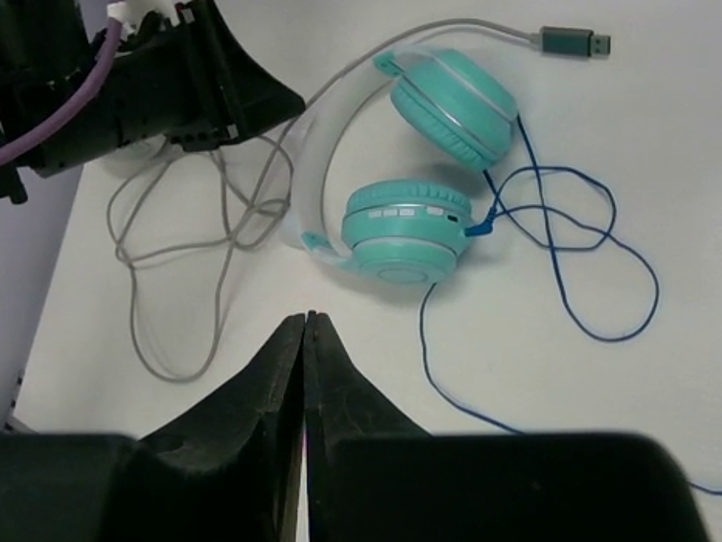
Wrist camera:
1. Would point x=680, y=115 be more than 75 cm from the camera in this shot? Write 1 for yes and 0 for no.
0
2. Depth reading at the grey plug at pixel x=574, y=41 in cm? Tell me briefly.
It's 40.1 cm away.
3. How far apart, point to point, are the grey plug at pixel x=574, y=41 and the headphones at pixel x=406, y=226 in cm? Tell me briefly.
It's about 16.9 cm.
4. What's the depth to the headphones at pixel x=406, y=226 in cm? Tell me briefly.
Roughly 37.3 cm from the viewpoint.
